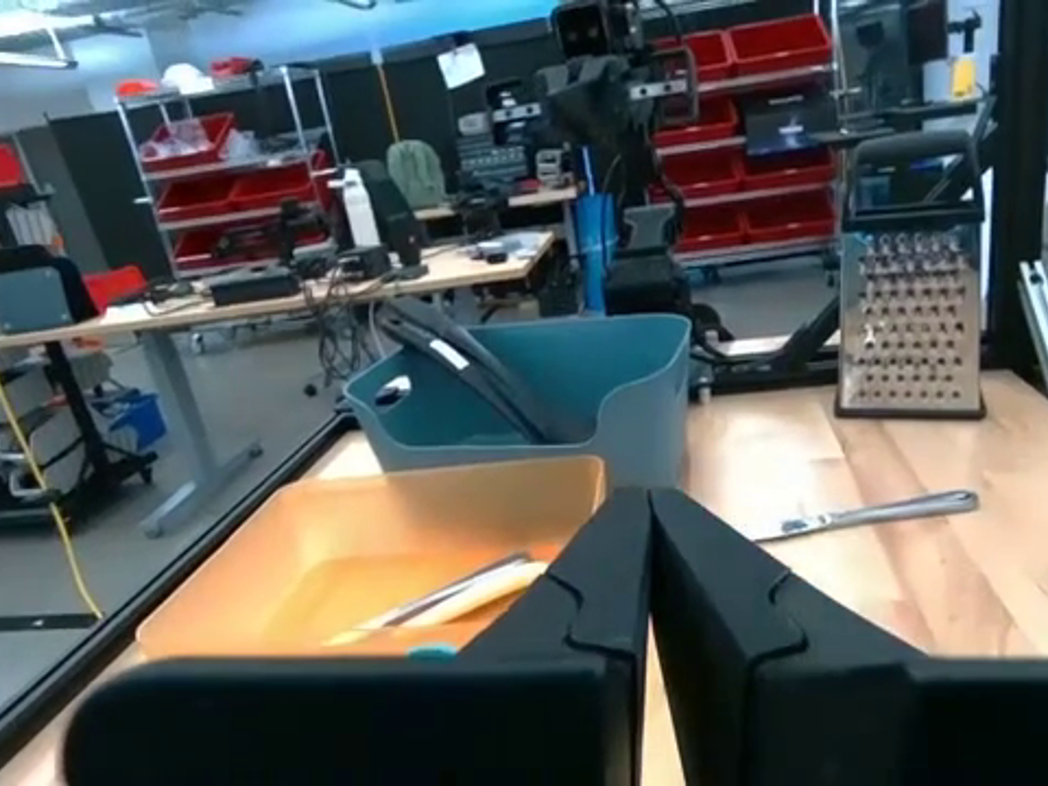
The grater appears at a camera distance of 63.5 cm.
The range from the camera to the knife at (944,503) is 51.8 cm.
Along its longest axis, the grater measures 25.3 cm.
